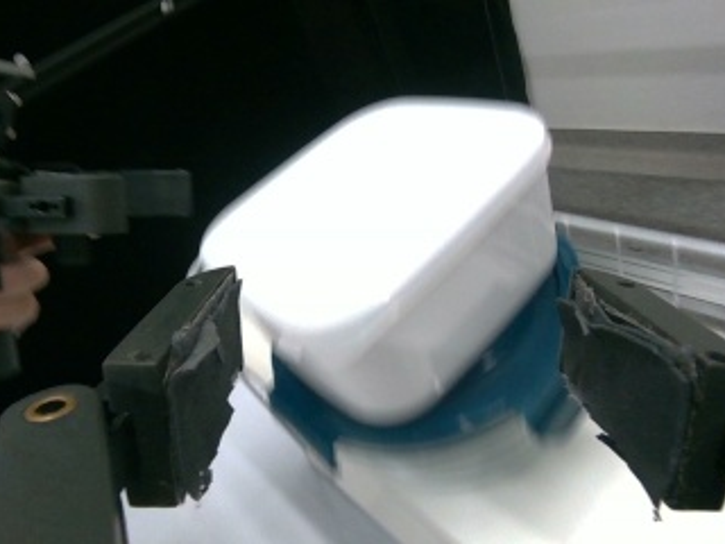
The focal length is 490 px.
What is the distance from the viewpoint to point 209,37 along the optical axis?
114.3cm

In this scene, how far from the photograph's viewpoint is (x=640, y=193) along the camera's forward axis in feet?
5.458

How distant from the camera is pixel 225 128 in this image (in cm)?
124.0

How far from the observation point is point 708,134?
5.290 feet

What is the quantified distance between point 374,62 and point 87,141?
0.824 m

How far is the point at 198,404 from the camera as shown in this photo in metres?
0.078

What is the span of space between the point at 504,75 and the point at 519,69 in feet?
0.855

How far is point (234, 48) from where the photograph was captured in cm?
119.5

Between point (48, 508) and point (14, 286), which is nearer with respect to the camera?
point (48, 508)

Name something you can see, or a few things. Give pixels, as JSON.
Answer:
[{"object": "container", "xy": [390, 261]}]

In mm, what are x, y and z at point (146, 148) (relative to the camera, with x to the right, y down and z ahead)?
(-498, -285, 1125)

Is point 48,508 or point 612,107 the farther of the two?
point 612,107

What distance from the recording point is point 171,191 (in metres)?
0.266

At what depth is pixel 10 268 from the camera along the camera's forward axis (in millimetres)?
275

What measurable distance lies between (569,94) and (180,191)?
183.6 cm

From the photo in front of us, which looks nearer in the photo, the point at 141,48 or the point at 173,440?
the point at 173,440

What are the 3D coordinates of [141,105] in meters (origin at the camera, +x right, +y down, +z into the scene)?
(-0.494, -0.373, 1.092)

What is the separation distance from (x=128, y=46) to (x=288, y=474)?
0.961m
